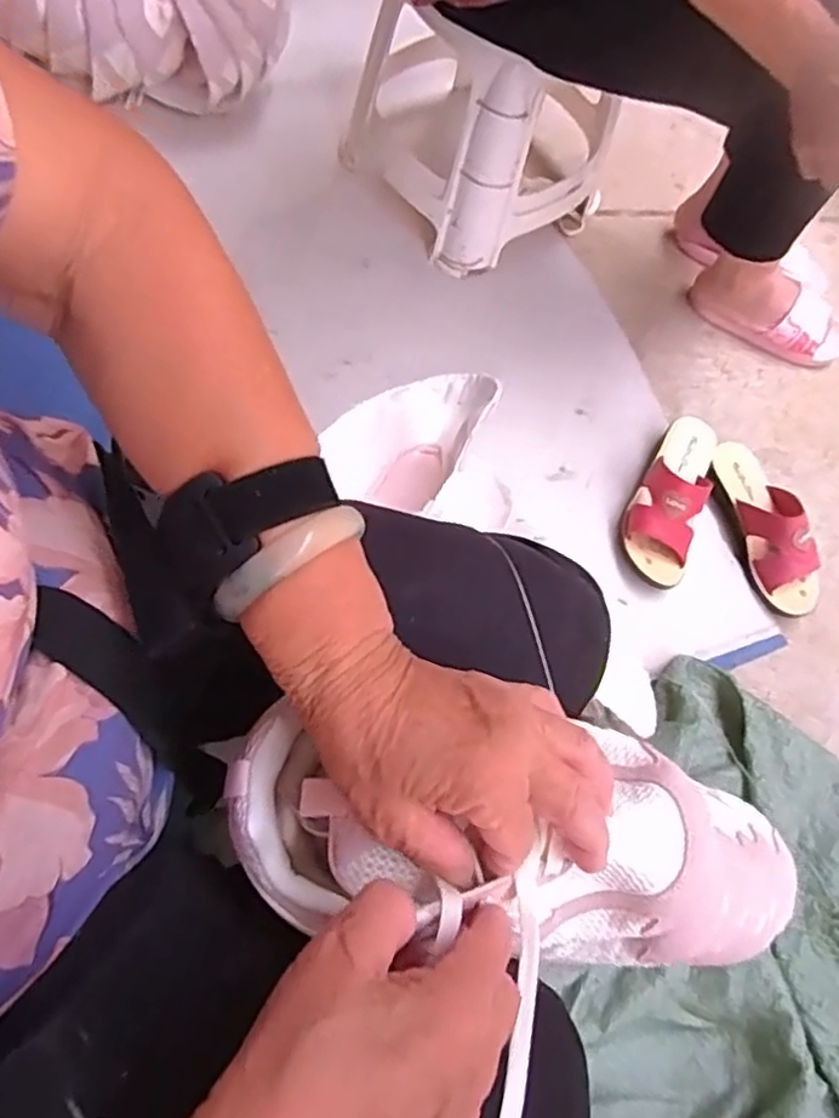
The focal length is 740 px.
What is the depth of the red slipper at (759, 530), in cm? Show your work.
Opposite edges: (739, 443), (802, 617)
True size across the line of sight: about 23.0 cm
Size in the image = sqrt((802 - 739)^2 + (617 - 443)^2) = 185 px
Distance = focal length * true size / size in the image = 740 * 23.0 / 185 = 92.0 cm
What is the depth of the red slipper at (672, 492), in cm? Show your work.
Opposite edges: (695, 417), (643, 579)
True size across the line of sight: about 20.6 cm
Size in the image = sqrt((695 - 643)^2 + (579 - 417)^2) = 170 px
Distance = focal length * true size / size in the image = 740 * 20.6 / 170 = 89.7 cm
